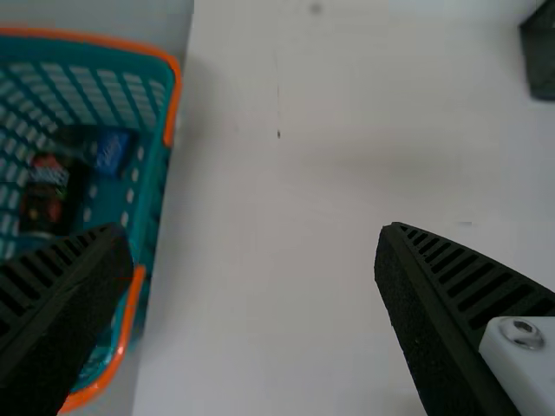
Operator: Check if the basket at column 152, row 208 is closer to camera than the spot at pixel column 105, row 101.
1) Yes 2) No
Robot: 1)
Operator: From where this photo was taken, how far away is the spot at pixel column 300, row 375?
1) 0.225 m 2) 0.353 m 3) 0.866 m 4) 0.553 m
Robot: 2)
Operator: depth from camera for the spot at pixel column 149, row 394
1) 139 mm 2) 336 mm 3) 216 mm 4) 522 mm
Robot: 2)
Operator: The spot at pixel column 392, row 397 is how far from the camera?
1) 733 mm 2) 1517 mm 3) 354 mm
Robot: 3)
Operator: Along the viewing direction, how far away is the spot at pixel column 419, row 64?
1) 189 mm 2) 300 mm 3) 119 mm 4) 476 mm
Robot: 4)
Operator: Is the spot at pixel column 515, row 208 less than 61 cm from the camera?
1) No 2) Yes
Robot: 2)
